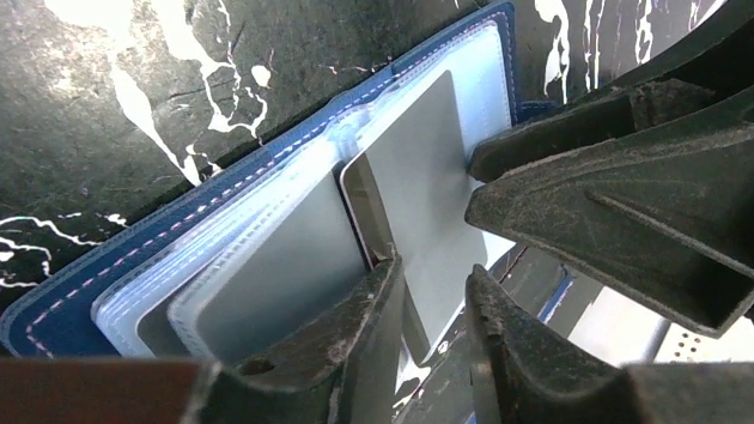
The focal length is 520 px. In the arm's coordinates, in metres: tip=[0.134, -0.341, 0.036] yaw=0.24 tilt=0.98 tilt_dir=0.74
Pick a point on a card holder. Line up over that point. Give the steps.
Card holder: at (153, 260)
Going straight down, the gripper lands at: (393, 254)
Error right in the picture ≈ -0.065 m
Error up in the picture ≈ 0.028 m
Picture right, in the arm's axes = (cos(yaw), sin(yaw)) = (cos(0.24), sin(0.24)) = (0.971, 0.238)
Picture up, in the arm's axes = (-sin(yaw), cos(yaw)) = (-0.238, 0.971)
Move = error right × picture right + error up × picture up = -0.065 × (0.971, 0.238) + 0.028 × (-0.238, 0.971) = (-0.070, 0.012) m
Target = tip + move = (0.134, -0.341) + (-0.070, 0.012) = (0.064, -0.329) m
Length of the move = √((-0.070)² + 0.012²) = 0.071 m
Lined up already (within 0.02 m)? 0.071 ≥ 0.02, so no
